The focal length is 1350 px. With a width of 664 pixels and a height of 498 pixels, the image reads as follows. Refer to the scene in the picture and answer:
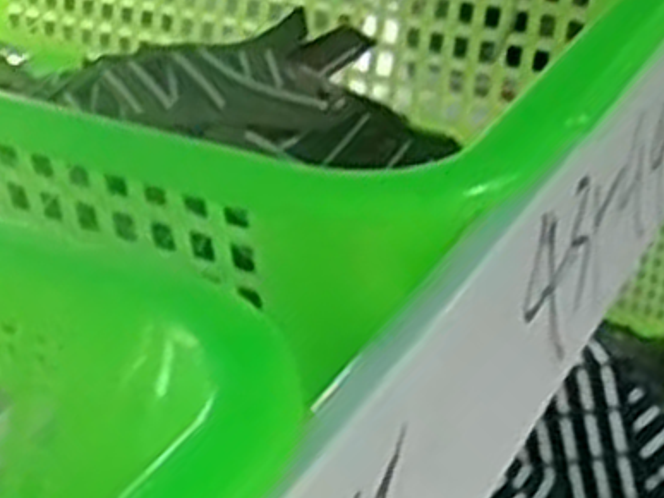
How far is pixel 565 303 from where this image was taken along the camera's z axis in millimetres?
297

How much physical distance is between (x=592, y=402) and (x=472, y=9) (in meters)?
0.372

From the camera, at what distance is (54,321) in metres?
0.240

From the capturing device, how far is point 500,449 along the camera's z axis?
0.902 ft

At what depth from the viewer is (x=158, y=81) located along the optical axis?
43.7 centimetres

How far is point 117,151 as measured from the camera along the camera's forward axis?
0.299 m

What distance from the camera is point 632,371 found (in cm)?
95.2

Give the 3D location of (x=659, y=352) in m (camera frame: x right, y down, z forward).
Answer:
(0.228, 0.072, 0.964)

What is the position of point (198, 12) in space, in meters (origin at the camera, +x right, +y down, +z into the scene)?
(-0.058, -0.103, 0.580)

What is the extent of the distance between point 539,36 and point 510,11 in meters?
0.015

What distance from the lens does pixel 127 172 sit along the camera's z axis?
0.301m

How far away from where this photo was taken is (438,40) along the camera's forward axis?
52.8 centimetres

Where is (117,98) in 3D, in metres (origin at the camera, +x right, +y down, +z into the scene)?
(-0.070, -0.049, 0.431)

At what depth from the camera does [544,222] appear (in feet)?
0.926
